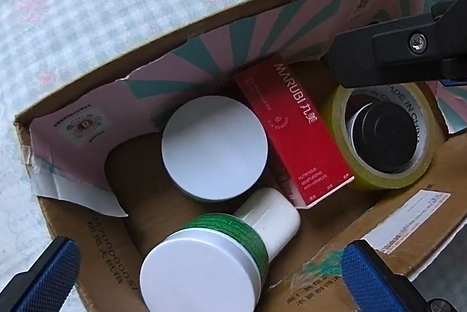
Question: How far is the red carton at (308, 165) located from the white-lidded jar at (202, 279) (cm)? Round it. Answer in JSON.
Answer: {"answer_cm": 10}

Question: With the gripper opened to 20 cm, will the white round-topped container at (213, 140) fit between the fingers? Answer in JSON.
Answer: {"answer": true}

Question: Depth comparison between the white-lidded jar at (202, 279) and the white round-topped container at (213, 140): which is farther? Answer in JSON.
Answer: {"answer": "white round-topped container"}

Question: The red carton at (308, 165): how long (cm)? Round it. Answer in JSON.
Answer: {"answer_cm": 10}

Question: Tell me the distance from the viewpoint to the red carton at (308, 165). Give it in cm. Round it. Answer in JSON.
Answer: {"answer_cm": 20}

